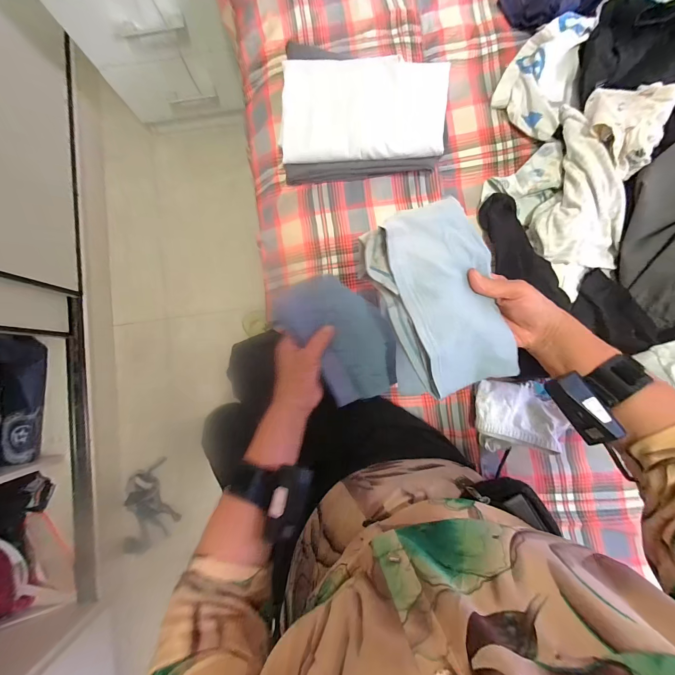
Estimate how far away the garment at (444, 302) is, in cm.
33.1
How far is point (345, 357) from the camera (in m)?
0.39
